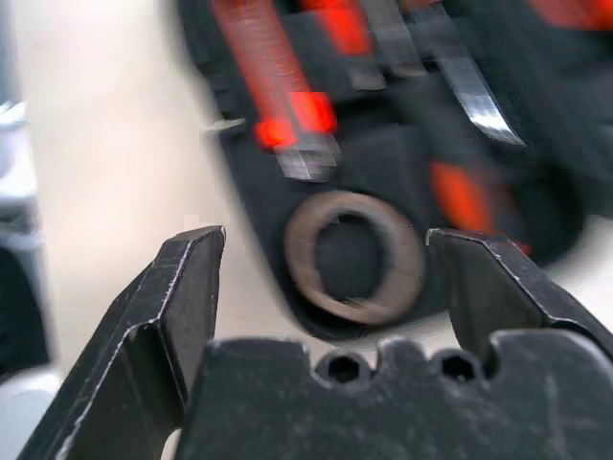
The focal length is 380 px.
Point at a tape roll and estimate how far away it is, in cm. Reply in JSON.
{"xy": [398, 289], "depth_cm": 15.3}
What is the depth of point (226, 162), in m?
0.162
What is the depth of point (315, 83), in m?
0.176
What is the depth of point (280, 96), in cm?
17.1
